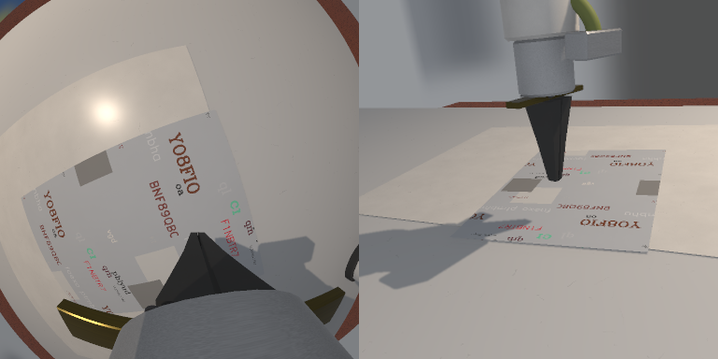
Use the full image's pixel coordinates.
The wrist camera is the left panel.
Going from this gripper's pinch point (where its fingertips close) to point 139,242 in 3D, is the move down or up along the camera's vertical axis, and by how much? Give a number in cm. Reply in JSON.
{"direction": "down", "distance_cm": 2.3}

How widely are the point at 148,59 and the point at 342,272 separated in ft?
1.594

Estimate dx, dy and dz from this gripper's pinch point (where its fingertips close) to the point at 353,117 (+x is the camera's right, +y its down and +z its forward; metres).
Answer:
(0.289, -0.156, 0.034)

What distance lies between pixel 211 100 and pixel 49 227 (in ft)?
0.849

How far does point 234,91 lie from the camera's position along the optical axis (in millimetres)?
162

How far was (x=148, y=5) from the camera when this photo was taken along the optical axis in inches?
6.04

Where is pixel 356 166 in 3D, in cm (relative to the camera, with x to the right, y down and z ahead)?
(29.6, -2.1, 16.4)

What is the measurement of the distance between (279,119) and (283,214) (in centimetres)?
11.4

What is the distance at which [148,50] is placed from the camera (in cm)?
16.0

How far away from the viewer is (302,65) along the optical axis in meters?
0.157

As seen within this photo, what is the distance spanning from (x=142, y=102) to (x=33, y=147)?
167 mm

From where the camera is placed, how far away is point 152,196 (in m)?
0.168

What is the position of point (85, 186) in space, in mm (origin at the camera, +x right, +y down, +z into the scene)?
(-107, 8, 168)

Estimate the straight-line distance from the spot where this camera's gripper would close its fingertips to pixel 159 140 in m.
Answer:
0.100

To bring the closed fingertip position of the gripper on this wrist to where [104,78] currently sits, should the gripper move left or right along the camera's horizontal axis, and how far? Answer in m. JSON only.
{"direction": "left", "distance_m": 0.106}

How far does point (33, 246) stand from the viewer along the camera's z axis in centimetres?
17.5

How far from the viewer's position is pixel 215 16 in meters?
0.154

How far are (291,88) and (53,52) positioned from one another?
36.5 cm

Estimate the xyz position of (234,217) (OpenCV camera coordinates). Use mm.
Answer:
(58, 41, 168)

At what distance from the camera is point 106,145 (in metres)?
0.166

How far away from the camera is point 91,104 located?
0.535ft

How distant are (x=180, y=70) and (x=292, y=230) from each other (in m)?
0.236
